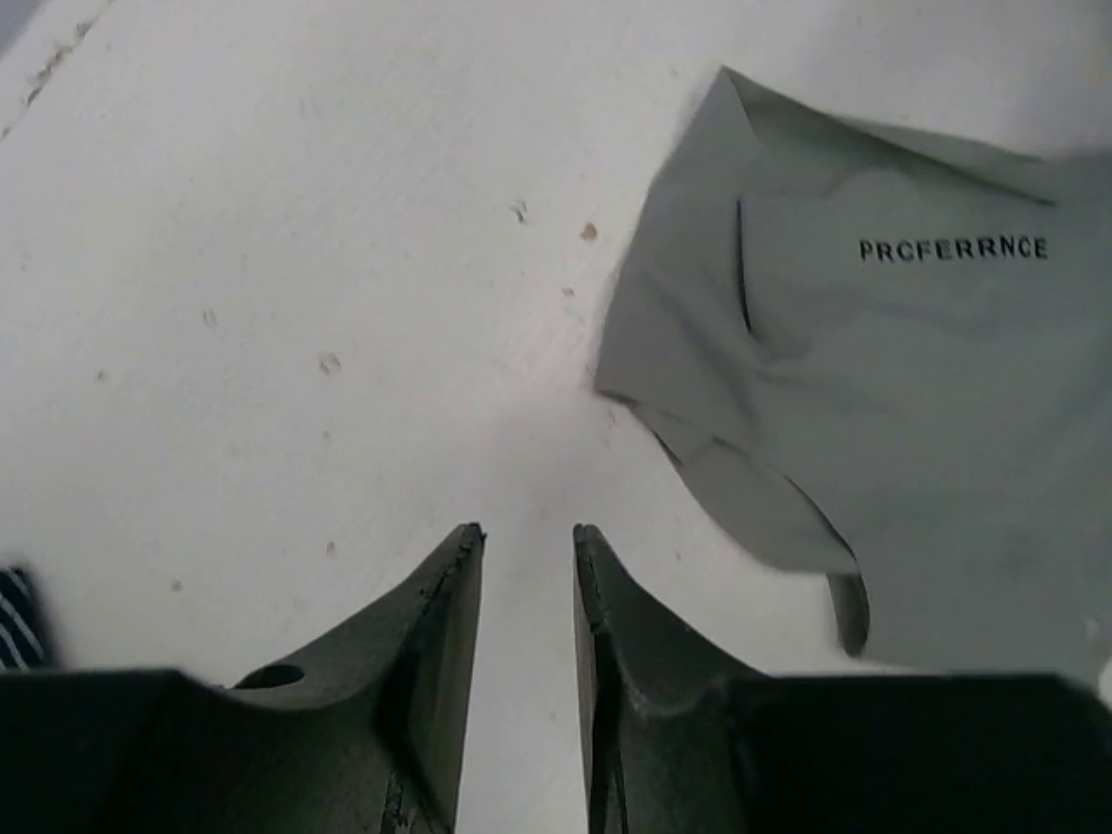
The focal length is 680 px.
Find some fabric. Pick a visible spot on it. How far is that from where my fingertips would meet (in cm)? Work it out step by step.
Where the fingertips would meet: at (529, 534), depth: about 14.8 cm
Fabric: at (859, 334), depth: about 26.0 cm
Ahead = object depth - fingertip depth = 26.0 - 14.8 = 11.2 cm
Right of the fingertips: about 12.1 cm
Down from the fingertips: about -5.8 cm
Distance = sqrt(ahead^2 + right^2 + down^2) = sqrt(11.2^2 + 12.1^2 + (-5.8)^2) = 17.5 cm
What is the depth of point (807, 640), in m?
0.257
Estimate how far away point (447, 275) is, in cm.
25.1
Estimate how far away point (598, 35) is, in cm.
25.6
